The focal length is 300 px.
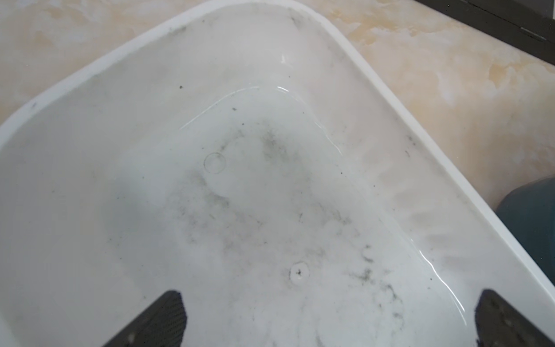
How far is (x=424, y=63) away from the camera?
0.680 ft

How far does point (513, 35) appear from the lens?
0.203 meters

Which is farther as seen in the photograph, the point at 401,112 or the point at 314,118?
the point at 314,118

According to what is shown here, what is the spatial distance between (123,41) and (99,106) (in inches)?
3.08

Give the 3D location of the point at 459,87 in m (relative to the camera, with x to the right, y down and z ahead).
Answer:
(0.141, -0.062, 0.205)

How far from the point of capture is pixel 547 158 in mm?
198

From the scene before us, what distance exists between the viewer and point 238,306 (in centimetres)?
17.8

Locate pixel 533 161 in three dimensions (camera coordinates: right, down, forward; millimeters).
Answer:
(196, -8, 198)

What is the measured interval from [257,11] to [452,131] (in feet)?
0.513

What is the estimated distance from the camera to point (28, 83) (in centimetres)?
19.6

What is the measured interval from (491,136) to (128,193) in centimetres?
24.6

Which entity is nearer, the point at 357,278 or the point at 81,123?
the point at 81,123

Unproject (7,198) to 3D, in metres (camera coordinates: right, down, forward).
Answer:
(-0.100, 0.007, 0.136)

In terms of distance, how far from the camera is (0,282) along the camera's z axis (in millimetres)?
125

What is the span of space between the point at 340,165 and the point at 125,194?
0.125 metres

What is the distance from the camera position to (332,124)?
0.191 metres

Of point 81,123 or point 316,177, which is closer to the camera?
point 81,123

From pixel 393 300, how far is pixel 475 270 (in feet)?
0.167

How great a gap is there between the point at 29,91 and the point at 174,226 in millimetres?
110

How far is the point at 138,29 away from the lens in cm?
20.4

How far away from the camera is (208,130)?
194 mm
